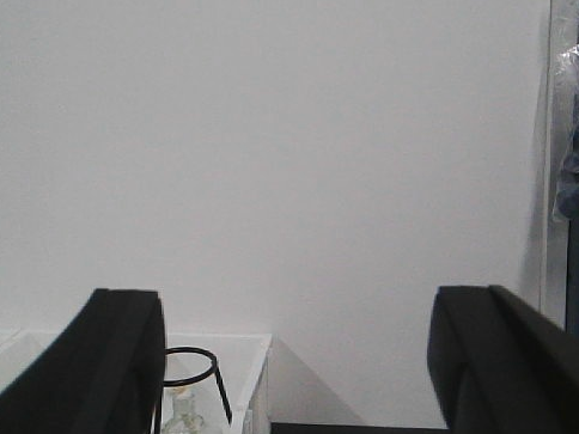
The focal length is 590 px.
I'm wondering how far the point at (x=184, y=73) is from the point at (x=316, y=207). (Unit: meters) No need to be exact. 0.22 meters
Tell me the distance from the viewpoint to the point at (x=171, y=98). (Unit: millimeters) 692 millimeters
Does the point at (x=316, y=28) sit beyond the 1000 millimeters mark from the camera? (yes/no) no
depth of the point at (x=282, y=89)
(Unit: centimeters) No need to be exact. 68 centimeters
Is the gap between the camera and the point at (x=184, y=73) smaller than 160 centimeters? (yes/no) yes
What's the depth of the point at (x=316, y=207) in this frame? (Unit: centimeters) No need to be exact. 70 centimeters
